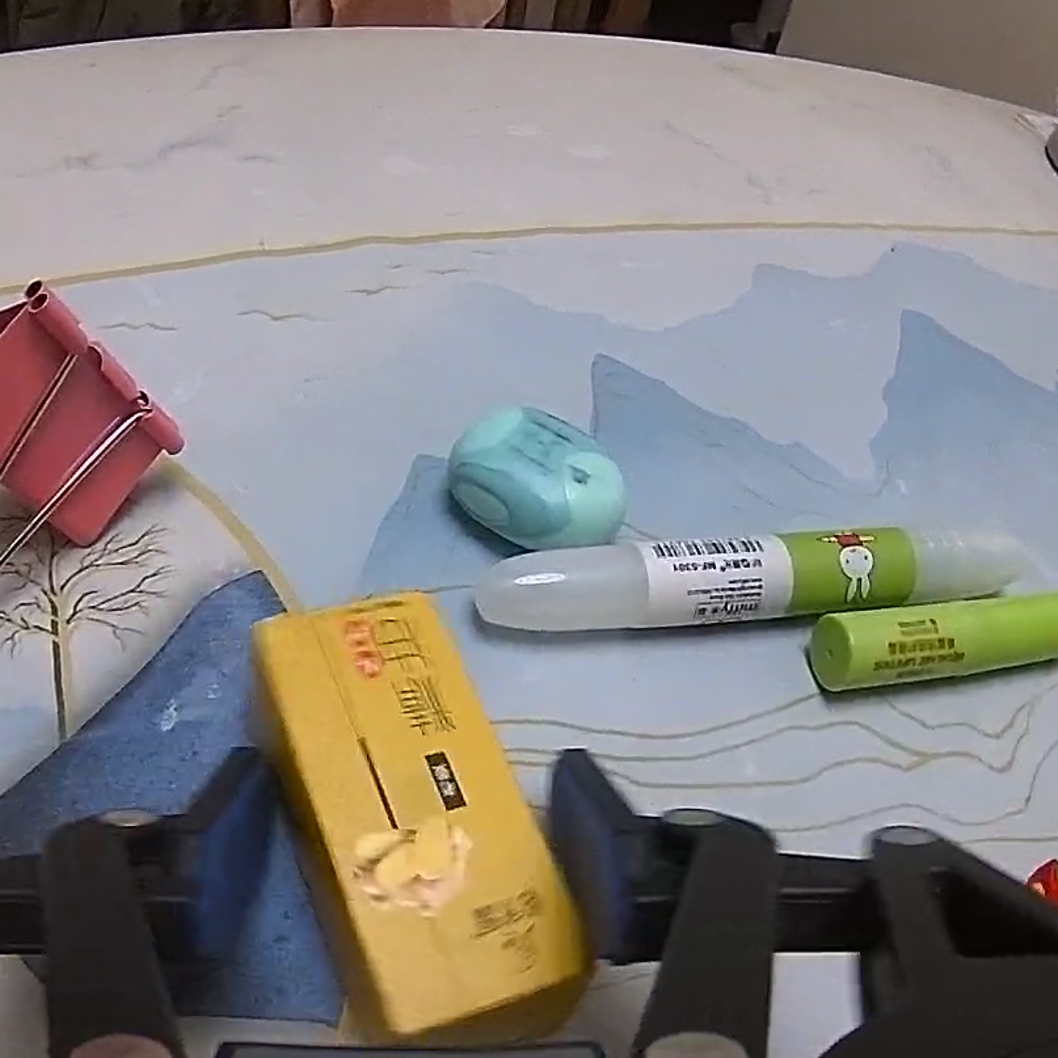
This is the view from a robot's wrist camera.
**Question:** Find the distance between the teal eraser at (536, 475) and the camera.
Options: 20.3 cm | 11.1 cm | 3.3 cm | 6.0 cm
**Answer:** 20.3 cm

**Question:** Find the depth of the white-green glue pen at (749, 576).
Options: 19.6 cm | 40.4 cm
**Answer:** 19.6 cm

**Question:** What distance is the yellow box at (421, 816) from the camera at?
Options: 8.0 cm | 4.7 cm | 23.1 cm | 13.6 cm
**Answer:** 13.6 cm

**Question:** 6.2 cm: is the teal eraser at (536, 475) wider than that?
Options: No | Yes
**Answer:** No

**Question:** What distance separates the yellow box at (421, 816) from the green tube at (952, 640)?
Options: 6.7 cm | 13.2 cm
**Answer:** 13.2 cm

